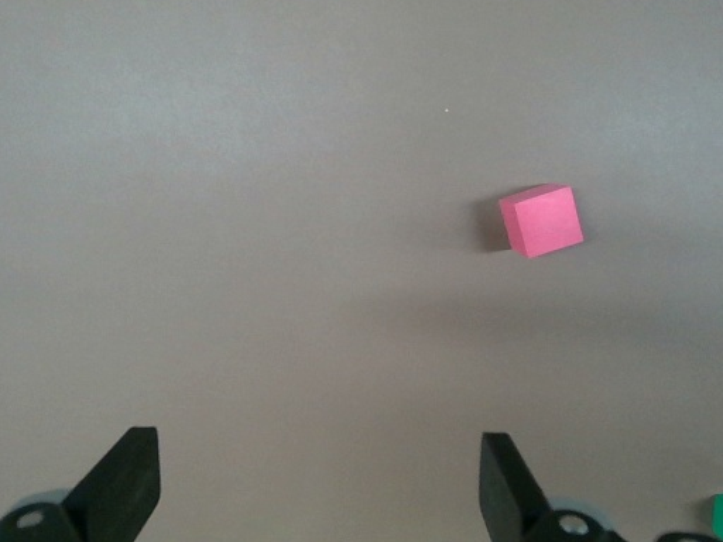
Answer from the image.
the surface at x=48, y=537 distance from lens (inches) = 3.9
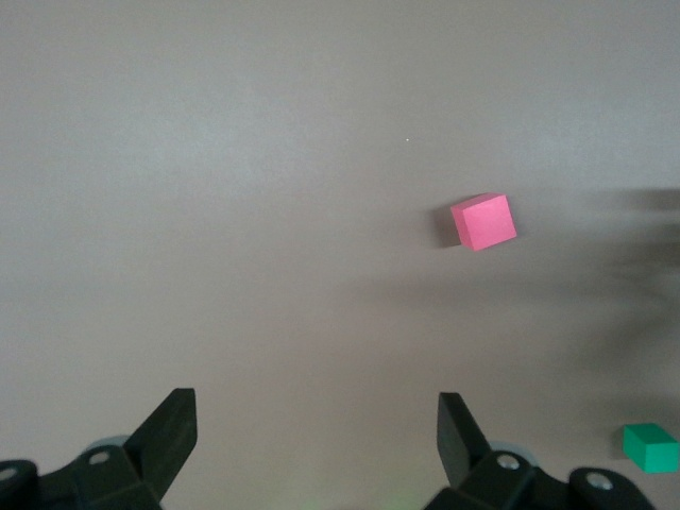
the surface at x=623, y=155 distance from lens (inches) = 22.9
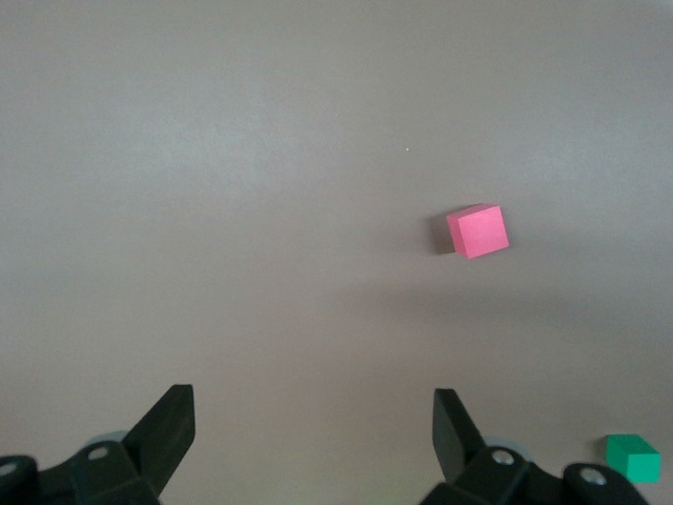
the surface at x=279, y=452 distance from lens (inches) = 26.8
